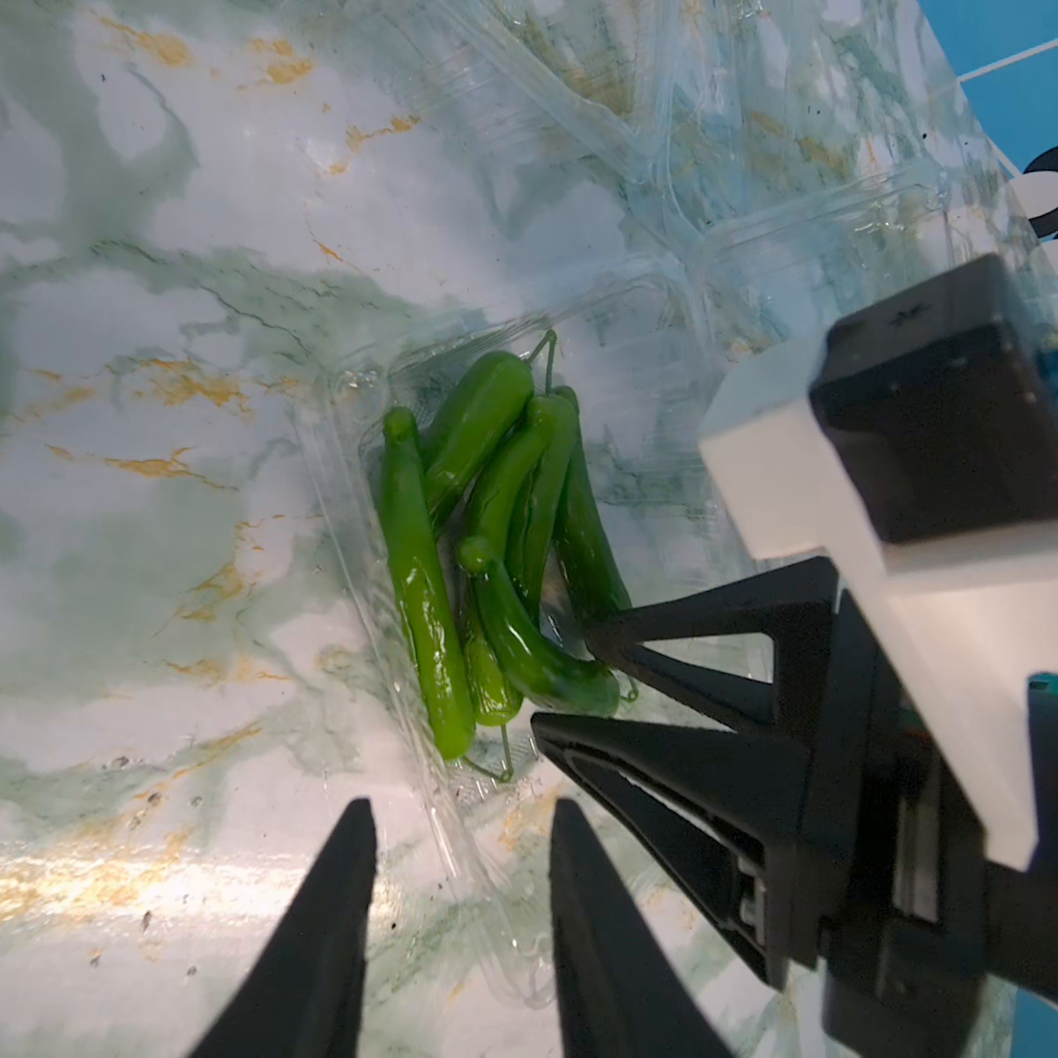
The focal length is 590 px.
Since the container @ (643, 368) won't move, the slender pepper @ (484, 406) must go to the right in the image to meet it.
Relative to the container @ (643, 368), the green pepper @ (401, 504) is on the left in the image.
